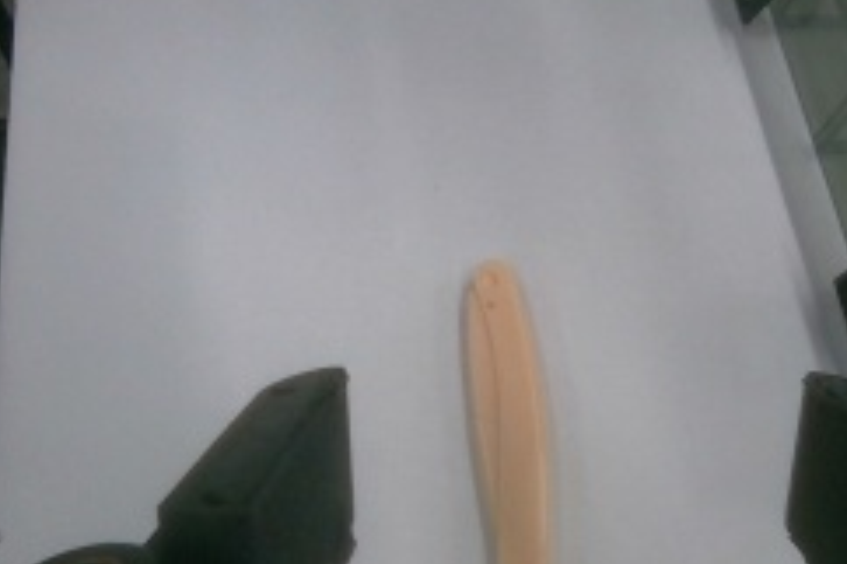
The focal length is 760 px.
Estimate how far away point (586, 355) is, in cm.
19.9
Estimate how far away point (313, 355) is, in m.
0.188
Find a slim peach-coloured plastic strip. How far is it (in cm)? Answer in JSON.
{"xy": [505, 390], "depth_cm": 18.5}
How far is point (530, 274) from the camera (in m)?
0.204
